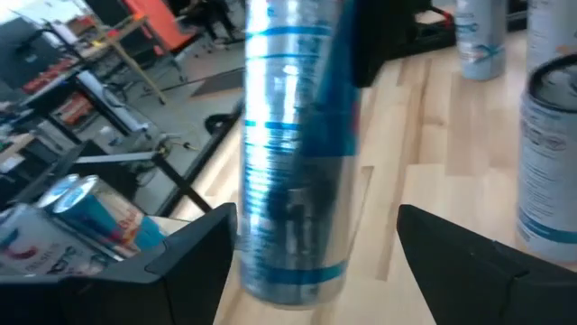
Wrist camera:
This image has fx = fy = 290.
How far vertically does the white can seen at <552, 23> sit from the gripper's forward line, in the gripper's own frame, in inches? Answer in JSON. Use signs: + is down.
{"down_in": -3.4}

Relative to my gripper, is the blue-and-white can seen at <480, 13> on the left or the right? Answer in JSON.
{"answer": "right"}

Need to know: does aligning with the white can seen at <552, 23> require a leftward move of the jaws? Answer in JSON.
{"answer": false}

